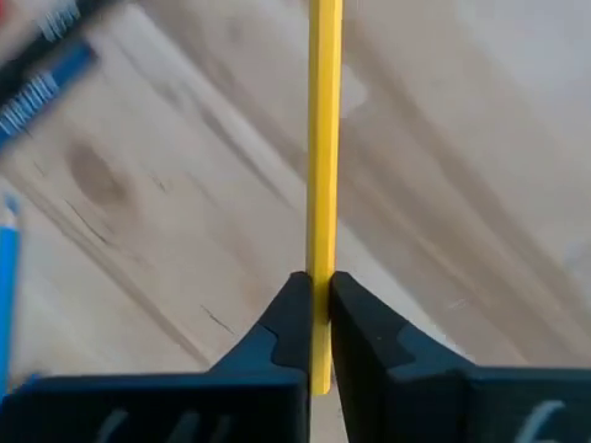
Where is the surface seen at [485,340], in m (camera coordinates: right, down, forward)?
(0.084, 0.053, 0.178)

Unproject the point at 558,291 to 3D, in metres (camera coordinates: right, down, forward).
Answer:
(0.113, 0.030, 0.173)

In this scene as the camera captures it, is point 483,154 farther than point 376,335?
Yes

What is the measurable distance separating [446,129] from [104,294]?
6.67 inches

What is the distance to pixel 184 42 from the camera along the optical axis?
0.546 ft

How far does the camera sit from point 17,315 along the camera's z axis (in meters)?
0.188

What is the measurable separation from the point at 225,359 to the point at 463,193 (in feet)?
0.455

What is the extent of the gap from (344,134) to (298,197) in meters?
0.033

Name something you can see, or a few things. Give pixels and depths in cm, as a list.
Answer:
- yellow pencil (323, 147): 9.5 cm

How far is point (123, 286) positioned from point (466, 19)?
0.610 ft

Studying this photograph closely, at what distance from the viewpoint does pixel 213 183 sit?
17.4 centimetres

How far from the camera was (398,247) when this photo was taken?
0.174m

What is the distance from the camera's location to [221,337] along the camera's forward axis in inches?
7.27

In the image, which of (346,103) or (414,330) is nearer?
(414,330)

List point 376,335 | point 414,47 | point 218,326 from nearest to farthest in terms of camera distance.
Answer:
point 376,335, point 414,47, point 218,326

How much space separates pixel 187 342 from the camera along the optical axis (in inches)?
7.31

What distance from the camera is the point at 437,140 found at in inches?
6.58

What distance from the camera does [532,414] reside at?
0.118 feet
